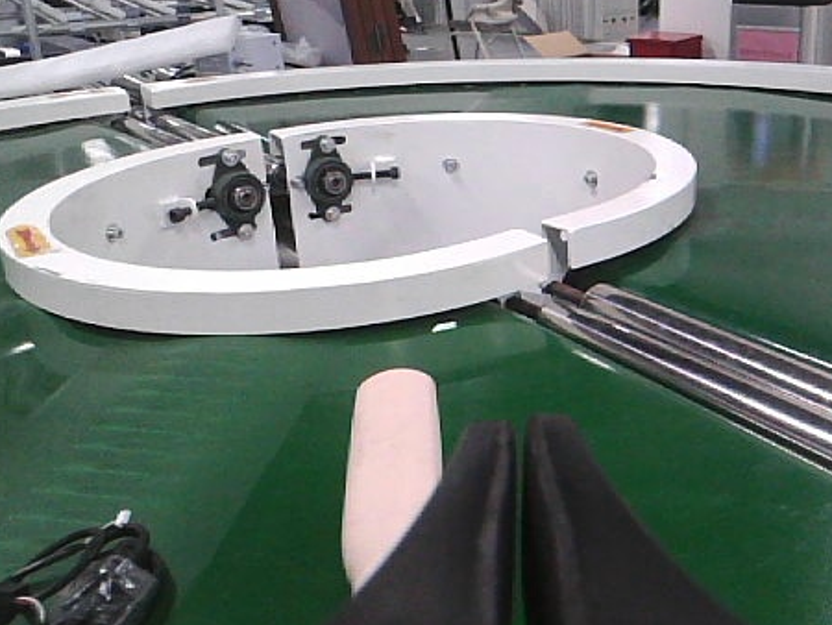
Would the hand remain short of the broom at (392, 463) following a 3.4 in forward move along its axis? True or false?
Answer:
True
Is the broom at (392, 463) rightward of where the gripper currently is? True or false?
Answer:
False
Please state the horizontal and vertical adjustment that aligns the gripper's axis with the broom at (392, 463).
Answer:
Left: 1.8 in; down: 5.4 in
